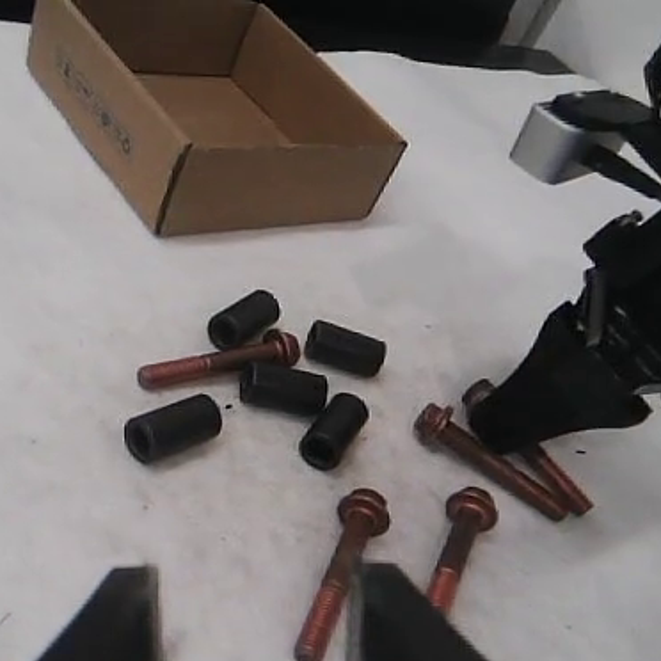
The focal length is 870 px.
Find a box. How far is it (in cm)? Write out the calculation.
Location: (222, 128)
Edge pixels: (66, 117), (381, 117)
Size in pixels = 381 - 66 = 315 px
True size: about 16.7 cm
Depth = focal length * true size / size in pixels = 870 * 16.7 / 315 = 46.1 cm
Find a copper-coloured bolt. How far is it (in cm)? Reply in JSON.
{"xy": [365, 519], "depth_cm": 31.3}
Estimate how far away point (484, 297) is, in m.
0.477
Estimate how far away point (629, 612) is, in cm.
34.3
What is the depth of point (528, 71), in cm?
79.8
